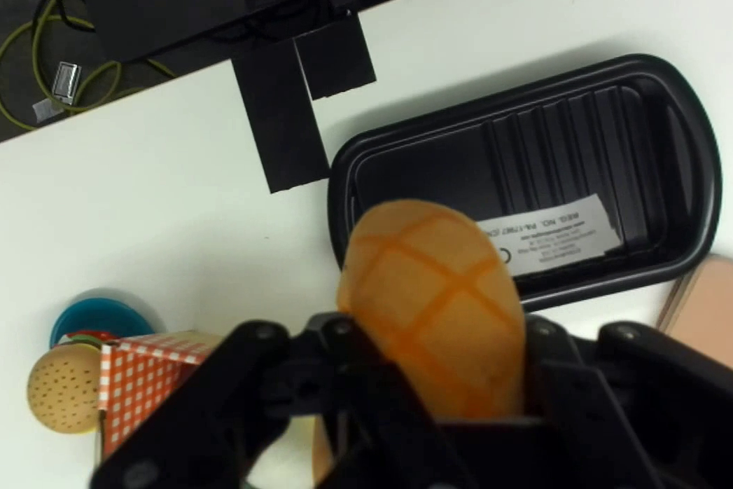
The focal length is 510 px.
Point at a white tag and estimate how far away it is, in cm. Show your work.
Pixel: (552, 237)
Edges: (543, 209), (557, 267)
Span in the image = √((557 − 543)² + (267 − 209)²) = 60 px
True span ≈ 4.3 cm
Depth = focal length × true span / span in the image = 510 × 4.3 / 60 = 36.5 cm
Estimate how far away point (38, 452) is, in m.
0.47
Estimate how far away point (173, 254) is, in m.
0.42
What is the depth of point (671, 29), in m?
0.35
